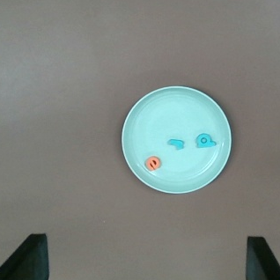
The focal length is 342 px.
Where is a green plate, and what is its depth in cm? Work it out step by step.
Location: (171, 115)
Opposite edges: (121, 140), (232, 140)
Apparent size = 232 - 121 = 111 px
True size ≈ 20.1 cm
Distance from the camera = focal length · true size / apparent size = 342 · 20.1 / 111 = 61.9 cm
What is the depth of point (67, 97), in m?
0.64
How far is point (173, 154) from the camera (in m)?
0.65
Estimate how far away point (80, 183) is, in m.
0.66
